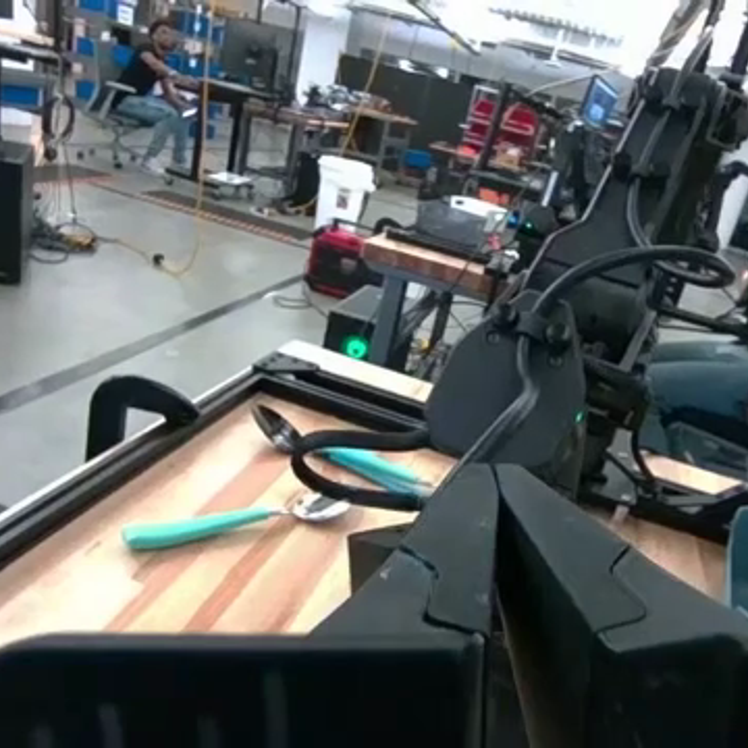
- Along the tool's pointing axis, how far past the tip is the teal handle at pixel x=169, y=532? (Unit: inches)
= 12.8
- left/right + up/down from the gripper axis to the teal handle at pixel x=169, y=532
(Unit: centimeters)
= left by 20.5, down by 21.8
